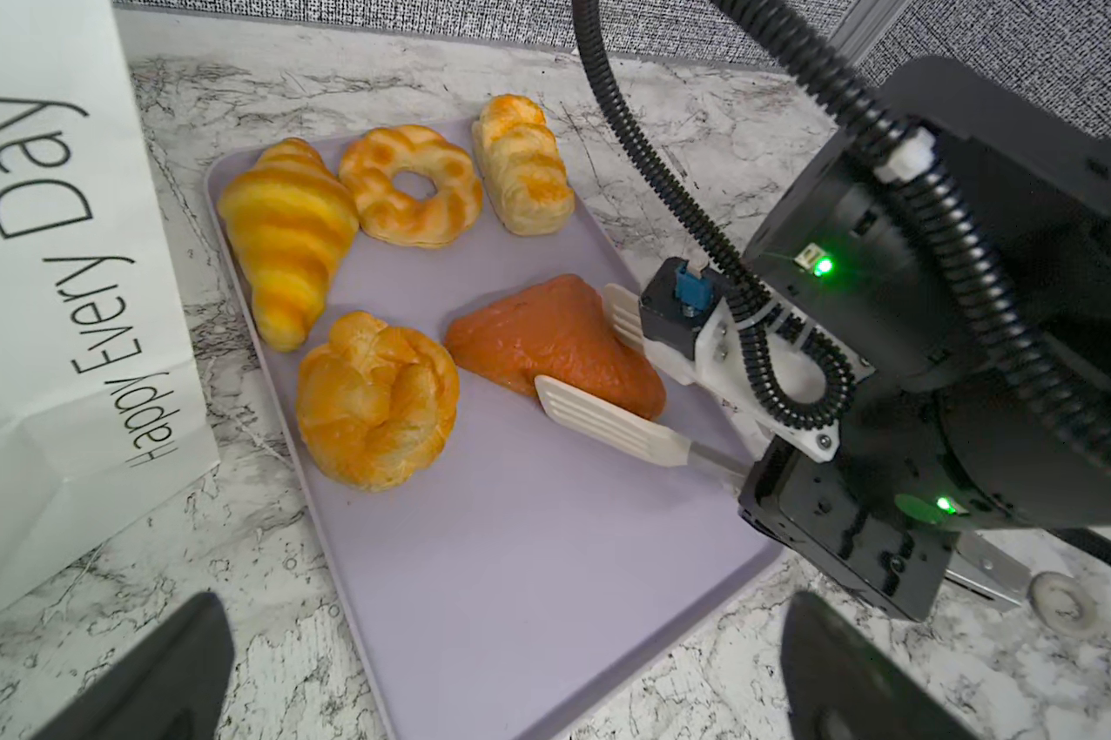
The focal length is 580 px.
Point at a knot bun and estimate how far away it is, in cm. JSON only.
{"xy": [377, 398], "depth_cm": 29.8}
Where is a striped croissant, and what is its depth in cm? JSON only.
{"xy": [286, 237], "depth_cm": 34.2}
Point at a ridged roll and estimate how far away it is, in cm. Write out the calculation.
Pixel: (521, 163)
Edge pixels: (496, 97), (547, 234)
Span in the image = sqrt((547 - 496)^2 + (234 - 97)^2) = 146 px
True span: about 11.1 cm
Distance from the camera = focal length * true span / span in the image = 580 * 11.1 / 146 = 44.1 cm
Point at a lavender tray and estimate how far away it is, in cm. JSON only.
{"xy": [499, 572], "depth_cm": 31.5}
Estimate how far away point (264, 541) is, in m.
0.29
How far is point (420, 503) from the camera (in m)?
0.32
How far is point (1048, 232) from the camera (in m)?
0.14
